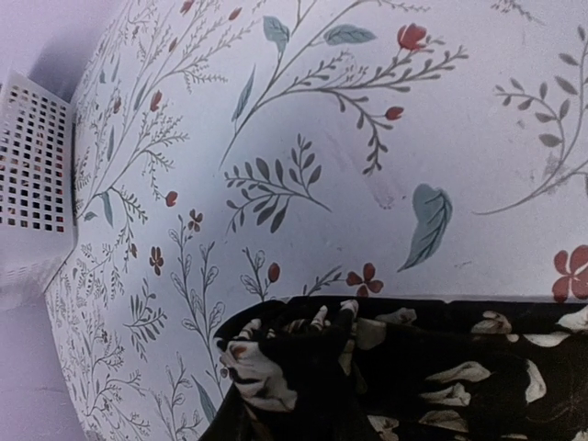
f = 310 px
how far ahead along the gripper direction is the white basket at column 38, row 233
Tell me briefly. About 135mm, forward only.
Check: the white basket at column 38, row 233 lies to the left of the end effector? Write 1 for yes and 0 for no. 1
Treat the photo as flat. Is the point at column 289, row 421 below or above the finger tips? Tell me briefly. In the photo, the point at column 289, row 421 is below the finger tips.
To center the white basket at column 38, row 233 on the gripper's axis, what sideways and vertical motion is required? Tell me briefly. Move 238mm left and 26mm down.
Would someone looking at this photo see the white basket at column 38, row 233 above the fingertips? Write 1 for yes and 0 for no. 1.
